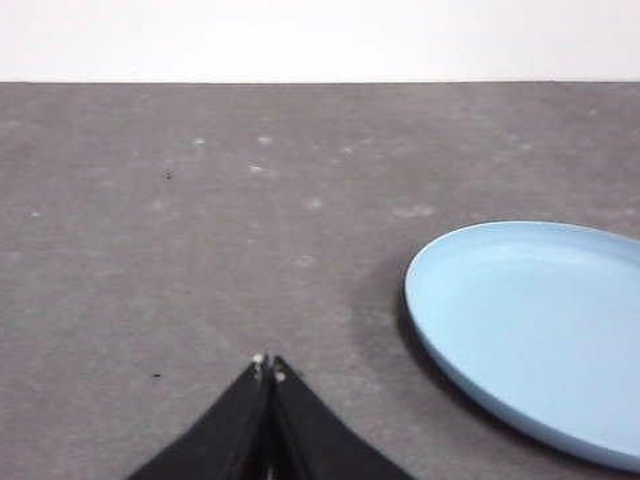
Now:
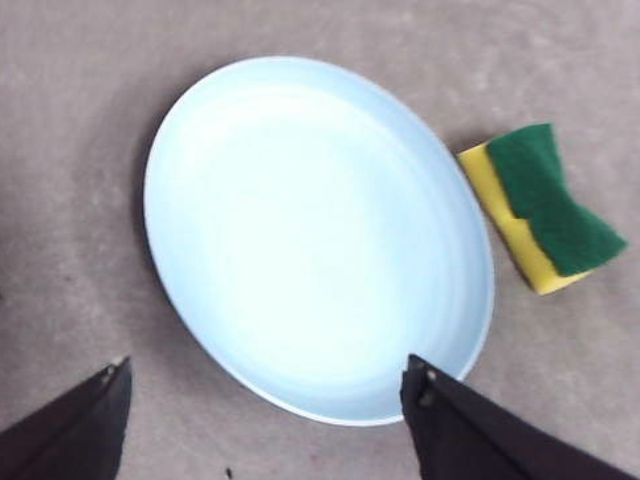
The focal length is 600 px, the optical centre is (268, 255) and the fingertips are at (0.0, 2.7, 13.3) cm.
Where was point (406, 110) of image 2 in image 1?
out of view
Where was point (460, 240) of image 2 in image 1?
out of view
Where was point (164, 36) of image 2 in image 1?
[410, 236]
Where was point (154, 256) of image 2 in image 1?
[427, 345]
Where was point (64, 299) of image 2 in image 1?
[350, 379]
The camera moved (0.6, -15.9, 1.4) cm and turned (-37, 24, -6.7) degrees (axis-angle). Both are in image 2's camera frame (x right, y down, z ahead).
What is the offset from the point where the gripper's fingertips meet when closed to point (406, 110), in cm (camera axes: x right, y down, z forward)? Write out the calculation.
Same point in image 1: out of view, so can't triangulate
Depth by eye ~ 36.1 cm
Right of the camera = (x - centre x) * depth / focal length = (406 - 268) * 36.1 / 600 = 8.3 cm
Down from the camera = (y - centre y) * depth / focal length = (110 - 255) * 36.1 / 600 = -8.7 cm
Offset = (right, down, depth) - fingertips = (8.3, -8.7, 36.1) - (0.0, 2.7, 13.3) = (8.3, -11.4, 22.8) cm
Between the fingers? no
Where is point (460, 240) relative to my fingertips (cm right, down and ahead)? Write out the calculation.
Same point in image 1: out of view, so can't triangulate
Depth by eye ~ 34.8 cm
Right of the camera = (x - centre x) * depth / focal length = (460 - 268) * 34.8 / 600 = 11.1 cm
Down from the camera = (y - centre y) * depth / focal length = (240 - 255) * 34.8 / 600 = -0.9 cm
Offset = (right, down, depth) - fingertips = (11.1, -0.9, 34.8) - (0.0, 2.7, 13.3) = (11.1, -3.6, 21.5) cm
Between the fingers? no
